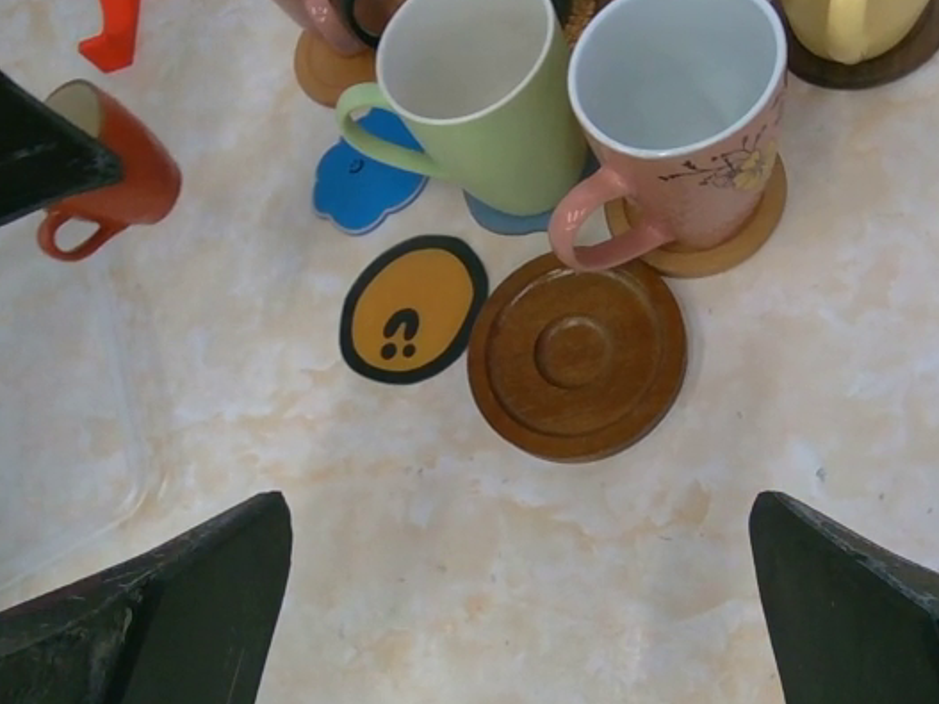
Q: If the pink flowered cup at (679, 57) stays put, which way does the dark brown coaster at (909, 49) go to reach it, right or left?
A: left
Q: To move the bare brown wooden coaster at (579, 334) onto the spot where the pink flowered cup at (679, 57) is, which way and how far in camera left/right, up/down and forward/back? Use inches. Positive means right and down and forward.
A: (1.6, -4.4, -2.2)
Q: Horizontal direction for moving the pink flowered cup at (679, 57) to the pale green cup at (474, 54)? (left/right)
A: left
